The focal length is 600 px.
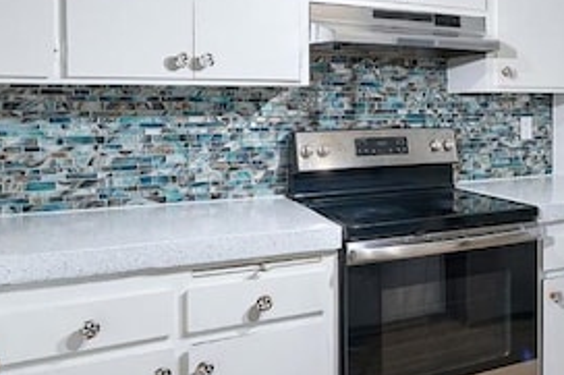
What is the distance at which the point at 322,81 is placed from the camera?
2.38m

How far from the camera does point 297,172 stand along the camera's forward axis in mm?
2294

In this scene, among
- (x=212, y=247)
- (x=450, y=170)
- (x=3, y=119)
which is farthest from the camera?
(x=450, y=170)

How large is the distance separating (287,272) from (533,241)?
2.94 feet

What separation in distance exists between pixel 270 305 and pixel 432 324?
54 cm

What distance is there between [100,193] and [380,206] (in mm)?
950

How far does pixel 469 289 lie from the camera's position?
1.98 metres

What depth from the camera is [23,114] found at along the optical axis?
212 cm

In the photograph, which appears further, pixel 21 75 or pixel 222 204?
pixel 222 204

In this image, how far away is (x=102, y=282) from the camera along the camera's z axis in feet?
5.56

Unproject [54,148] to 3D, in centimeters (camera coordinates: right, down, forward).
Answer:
(-71, -15, 215)

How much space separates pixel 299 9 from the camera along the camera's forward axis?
2.02 metres

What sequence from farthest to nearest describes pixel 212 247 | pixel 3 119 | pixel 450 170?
pixel 450 170 > pixel 3 119 > pixel 212 247

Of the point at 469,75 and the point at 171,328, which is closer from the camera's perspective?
the point at 171,328

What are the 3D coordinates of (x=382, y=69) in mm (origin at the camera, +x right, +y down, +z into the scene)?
(430, -501, 2453)

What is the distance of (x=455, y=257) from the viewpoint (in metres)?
1.94

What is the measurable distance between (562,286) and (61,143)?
72.1 inches

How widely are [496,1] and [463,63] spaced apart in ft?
1.00

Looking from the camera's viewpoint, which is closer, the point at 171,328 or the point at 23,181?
the point at 171,328

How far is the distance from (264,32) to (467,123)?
1.12m

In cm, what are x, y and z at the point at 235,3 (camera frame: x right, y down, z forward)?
(-14, -60, 195)

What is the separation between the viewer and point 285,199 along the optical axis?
7.63 feet

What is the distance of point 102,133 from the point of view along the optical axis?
2186mm
